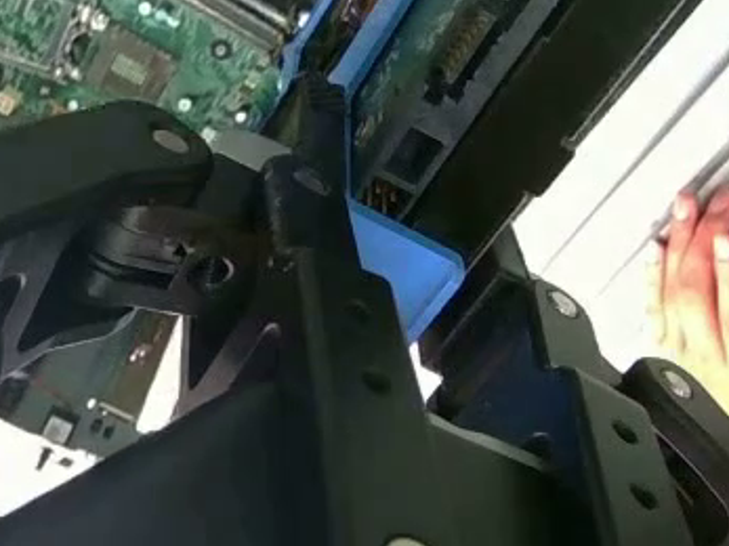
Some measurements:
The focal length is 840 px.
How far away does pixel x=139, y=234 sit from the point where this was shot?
about 4.1 inches
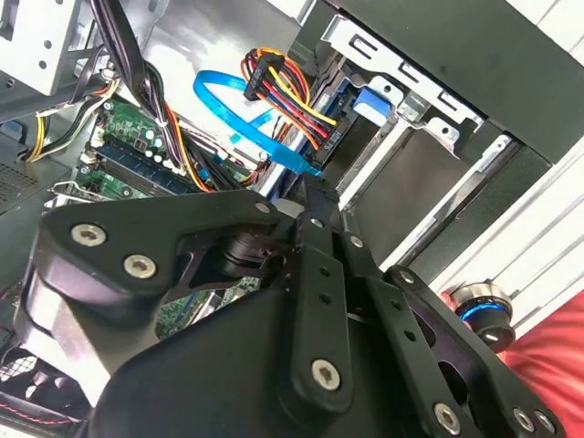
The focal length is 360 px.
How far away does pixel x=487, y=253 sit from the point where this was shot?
about 15.7 inches
